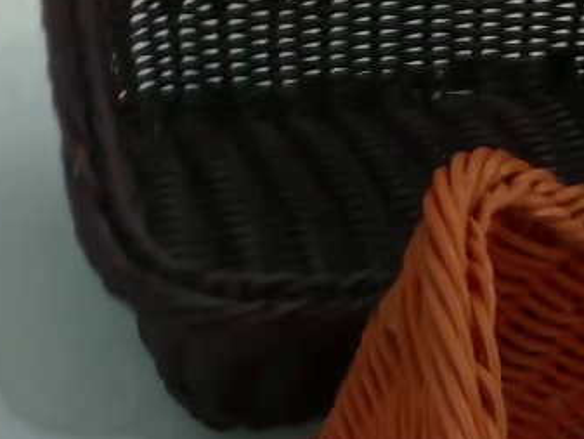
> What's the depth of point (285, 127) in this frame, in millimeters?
The depth is 491 millimeters.
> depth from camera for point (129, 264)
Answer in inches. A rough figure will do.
Roughly 12 inches.
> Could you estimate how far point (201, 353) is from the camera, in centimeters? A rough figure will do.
33 centimeters from the camera.
